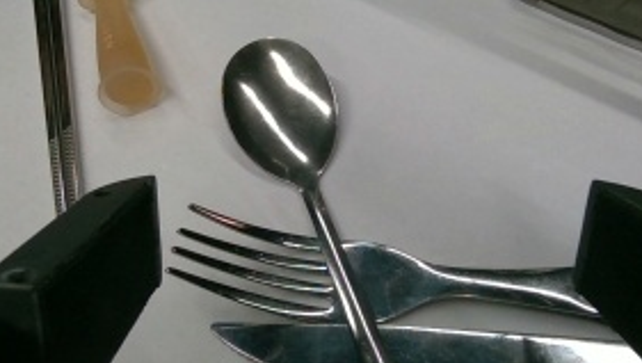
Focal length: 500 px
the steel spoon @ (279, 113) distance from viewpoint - 155 millimeters
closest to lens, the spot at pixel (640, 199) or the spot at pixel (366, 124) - the spot at pixel (640, 199)
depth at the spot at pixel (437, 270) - 132 millimeters
